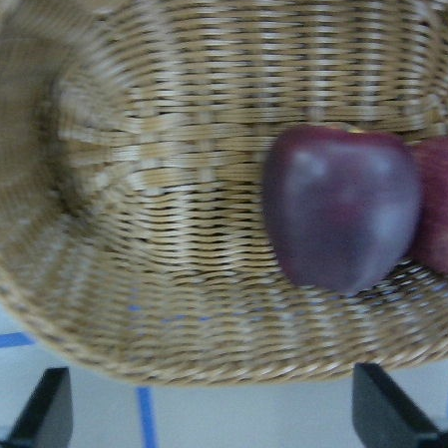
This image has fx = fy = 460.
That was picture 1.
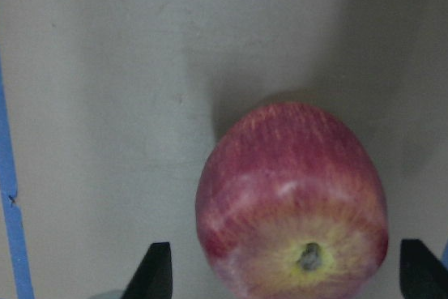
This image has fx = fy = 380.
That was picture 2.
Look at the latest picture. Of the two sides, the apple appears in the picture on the right.
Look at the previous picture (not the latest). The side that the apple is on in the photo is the right.
